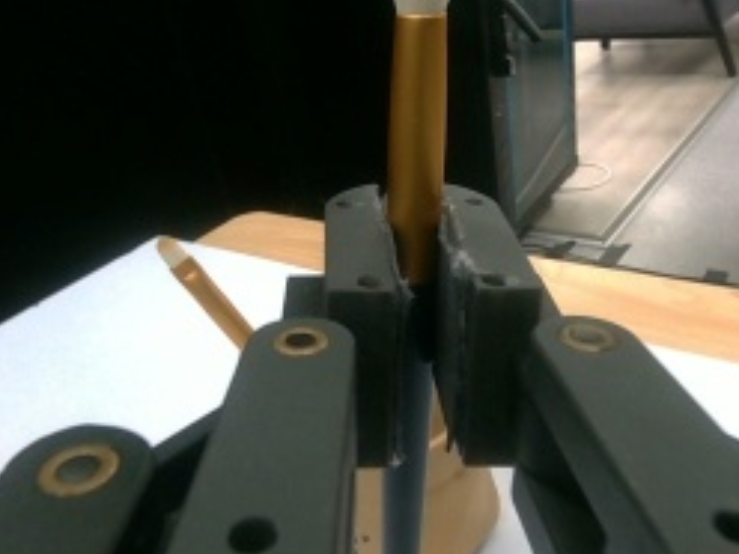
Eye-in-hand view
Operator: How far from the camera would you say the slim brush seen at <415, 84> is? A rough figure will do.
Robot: About 10 centimetres
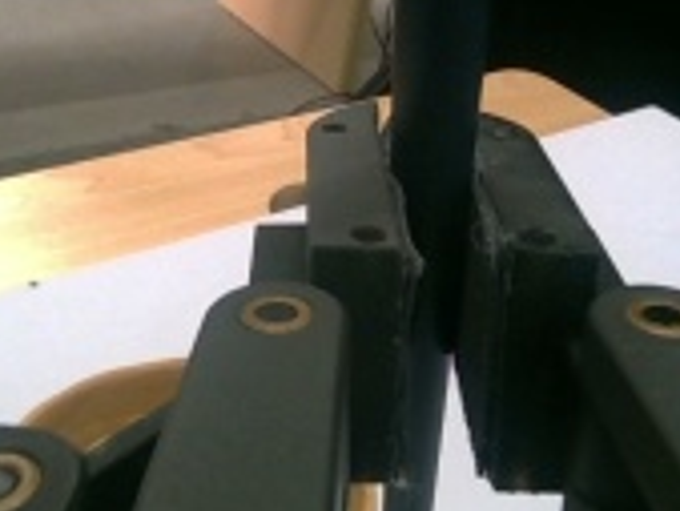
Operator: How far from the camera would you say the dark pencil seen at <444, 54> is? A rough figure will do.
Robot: About 9 centimetres
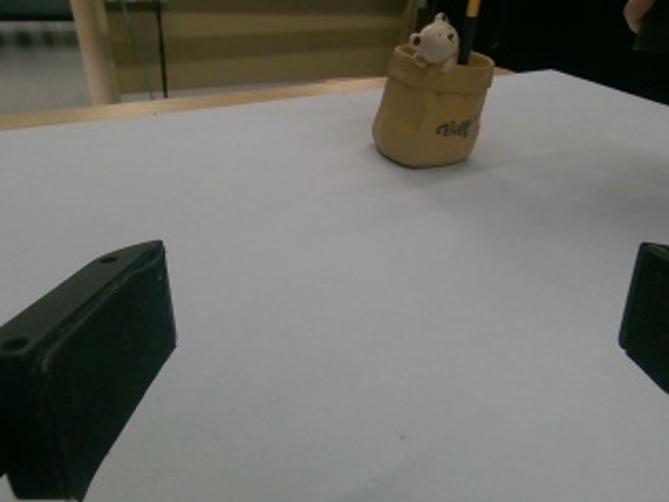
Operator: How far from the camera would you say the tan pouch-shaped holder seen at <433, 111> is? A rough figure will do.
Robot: About 32 centimetres
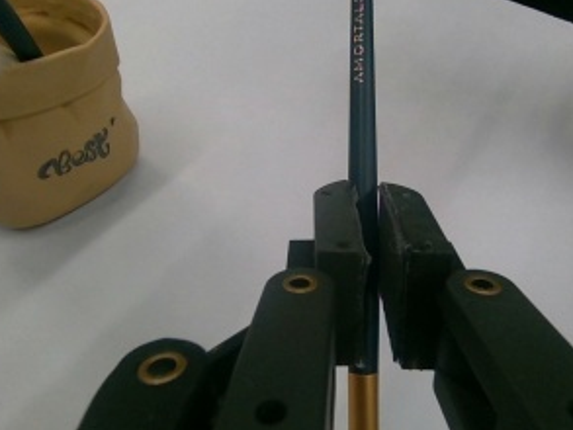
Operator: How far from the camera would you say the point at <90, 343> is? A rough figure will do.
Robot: About 17 centimetres
